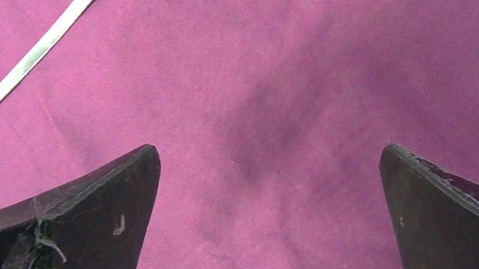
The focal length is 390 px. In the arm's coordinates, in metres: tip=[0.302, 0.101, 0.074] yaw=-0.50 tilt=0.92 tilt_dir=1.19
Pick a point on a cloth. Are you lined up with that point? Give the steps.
Cloth: at (321, 22)
Where the gripper would land if lowered straight down: (290, 142)
Error right in the picture ≈ 0.018 m
Error up in the picture ≈ 0.067 m
Picture right, in the arm's axes = (cos(yaw), sin(yaw)) = (cos(-0.50), sin(-0.50)) = (0.878, -0.479)
Picture up, in the arm's axes = (-sin(yaw), cos(yaw)) = (0.479, 0.878)
Move = error right * picture right + error up * picture up = 0.018 * (0.878, -0.479) + 0.067 * (0.479, 0.878) = (0.048, 0.050) m
Goal = tip + move = (0.302, 0.101) + (0.048, 0.050) = (0.350, 0.151) m
Length of the move = sqrt(0.048^2 + 0.050^2) = 0.069 m
Lined up (within 0.02 m)? 0.069 >= 0.02, so no
